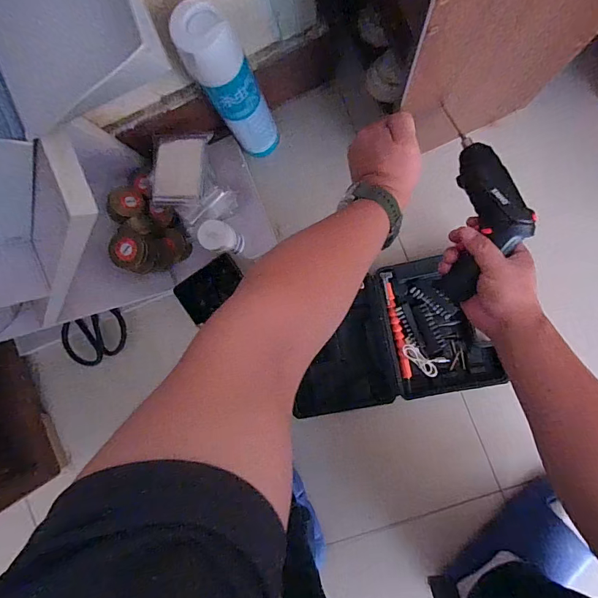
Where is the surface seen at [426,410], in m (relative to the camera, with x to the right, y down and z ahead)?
(0.221, 0.193, 0.674)

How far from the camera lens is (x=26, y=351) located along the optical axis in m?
0.698

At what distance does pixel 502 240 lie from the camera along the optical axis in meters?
0.427

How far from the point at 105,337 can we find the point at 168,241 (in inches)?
8.07

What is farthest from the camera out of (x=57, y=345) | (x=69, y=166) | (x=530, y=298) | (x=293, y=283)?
(x=57, y=345)

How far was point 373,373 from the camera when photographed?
0.624 meters

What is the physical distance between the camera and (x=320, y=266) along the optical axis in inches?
14.02

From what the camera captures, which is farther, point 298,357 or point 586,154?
point 586,154

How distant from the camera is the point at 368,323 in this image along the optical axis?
2.042 feet

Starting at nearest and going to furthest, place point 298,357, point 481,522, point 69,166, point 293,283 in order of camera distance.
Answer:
point 69,166, point 298,357, point 293,283, point 481,522

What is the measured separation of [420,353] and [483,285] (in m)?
0.214

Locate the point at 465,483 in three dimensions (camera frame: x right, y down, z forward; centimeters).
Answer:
(27.2, 30.2, 63.5)

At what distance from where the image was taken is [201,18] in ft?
1.275

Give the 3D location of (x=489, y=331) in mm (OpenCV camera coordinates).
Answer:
(215, 36, 438)

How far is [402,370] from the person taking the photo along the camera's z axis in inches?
24.37

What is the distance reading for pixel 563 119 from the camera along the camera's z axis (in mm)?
645

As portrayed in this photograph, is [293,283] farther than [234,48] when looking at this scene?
No

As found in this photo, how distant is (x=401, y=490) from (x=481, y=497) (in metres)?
0.126

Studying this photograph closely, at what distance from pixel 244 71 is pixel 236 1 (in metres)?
0.078

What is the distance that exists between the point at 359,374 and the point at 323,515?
251 mm

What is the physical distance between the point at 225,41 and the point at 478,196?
12.64 inches

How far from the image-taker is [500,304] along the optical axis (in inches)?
16.37

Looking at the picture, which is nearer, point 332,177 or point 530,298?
point 530,298
